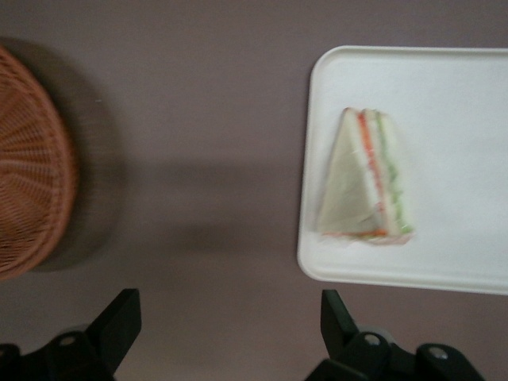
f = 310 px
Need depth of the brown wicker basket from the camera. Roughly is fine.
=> 37 centimeters
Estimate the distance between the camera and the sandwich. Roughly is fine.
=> 36 centimeters
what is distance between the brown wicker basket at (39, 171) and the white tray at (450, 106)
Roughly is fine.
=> 48 centimeters
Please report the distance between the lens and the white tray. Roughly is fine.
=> 33 centimeters
